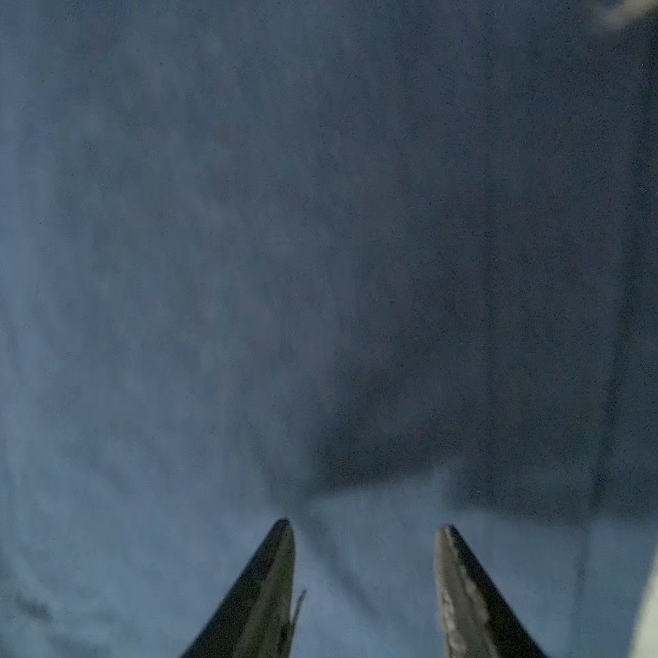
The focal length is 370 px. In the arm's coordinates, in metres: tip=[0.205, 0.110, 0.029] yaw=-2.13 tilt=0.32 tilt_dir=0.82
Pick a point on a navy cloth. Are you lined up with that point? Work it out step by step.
Navy cloth: pixel (260, 228)
Where the gripper would land: (384, 483)
Offset right in the picture ~ -0.030 m
Offset up in the picture ~ 0.070 m
Picture right, in the arm's axes = (cos(yaw), sin(yaw)) = (cos(-2.13), sin(-2.13)) = (-0.531, -0.848)
Picture up, in the arm's axes = (-sin(yaw), cos(yaw)) = (0.848, -0.531)
Move = offset right * picture right + offset up * picture up = -0.030 * (-0.531, -0.848) + 0.070 * (0.848, -0.531) = (0.075, -0.012) m
Goal = tip + move = (0.205, 0.110) + (0.075, -0.012) = (0.280, 0.098) m
Length of the move = sqrt(0.075**2 + (-0.012)**2) = 0.076 m
Lined up (within 0.02 m)? 0.076 >= 0.02, so no
